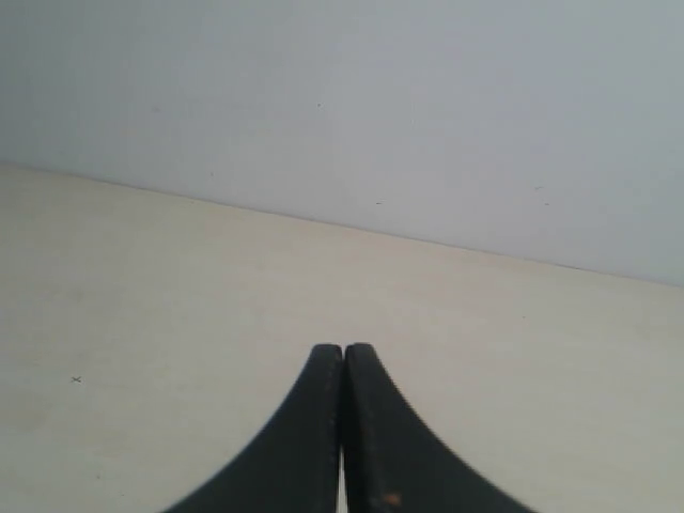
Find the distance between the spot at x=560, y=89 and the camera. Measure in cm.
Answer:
59.1 cm.
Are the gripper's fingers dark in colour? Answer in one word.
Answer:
Yes
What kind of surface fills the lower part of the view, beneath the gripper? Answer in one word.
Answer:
Table
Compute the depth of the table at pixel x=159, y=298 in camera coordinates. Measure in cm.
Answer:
54.3 cm.
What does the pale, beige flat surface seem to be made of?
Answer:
It seems to be made of light wood.
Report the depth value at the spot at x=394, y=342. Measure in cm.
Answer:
50.9 cm.
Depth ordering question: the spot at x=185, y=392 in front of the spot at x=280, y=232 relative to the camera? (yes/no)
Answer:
Yes.
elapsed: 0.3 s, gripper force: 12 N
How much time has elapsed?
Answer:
The elapsed time is 0.3 s.
